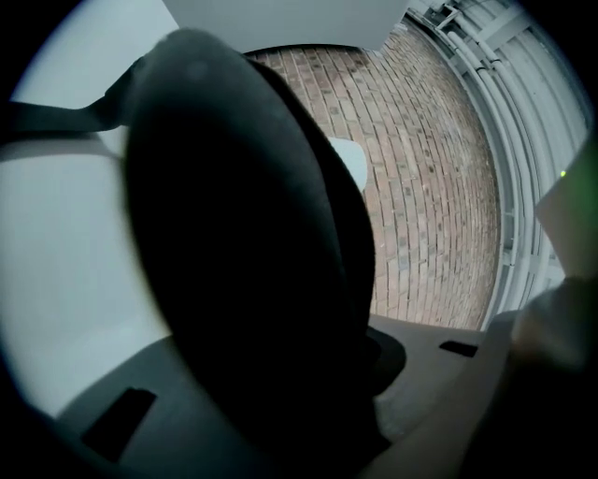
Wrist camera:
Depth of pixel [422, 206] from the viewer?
Approximately 488 mm.
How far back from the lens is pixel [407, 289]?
About 532 mm.
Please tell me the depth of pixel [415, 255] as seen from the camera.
About 513 mm from the camera.
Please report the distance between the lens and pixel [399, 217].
492 mm or so.
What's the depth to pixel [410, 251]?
The camera is 510 mm from pixel [410, 251].
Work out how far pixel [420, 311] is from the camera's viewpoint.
Around 551 mm.
